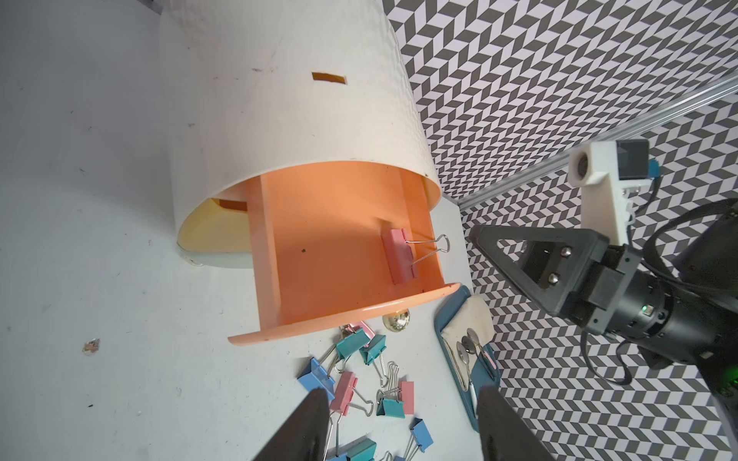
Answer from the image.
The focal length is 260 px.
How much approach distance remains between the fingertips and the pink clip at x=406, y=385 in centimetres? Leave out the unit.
25.9
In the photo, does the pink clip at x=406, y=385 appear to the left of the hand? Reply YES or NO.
NO
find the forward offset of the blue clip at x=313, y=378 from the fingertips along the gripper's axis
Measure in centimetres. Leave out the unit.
16.9
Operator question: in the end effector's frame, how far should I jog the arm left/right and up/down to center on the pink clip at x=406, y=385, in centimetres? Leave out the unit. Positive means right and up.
(3.1, -34.7)
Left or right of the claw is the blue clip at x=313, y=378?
left
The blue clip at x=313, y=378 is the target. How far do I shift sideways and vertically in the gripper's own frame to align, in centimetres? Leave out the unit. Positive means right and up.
(-10.1, -21.4)
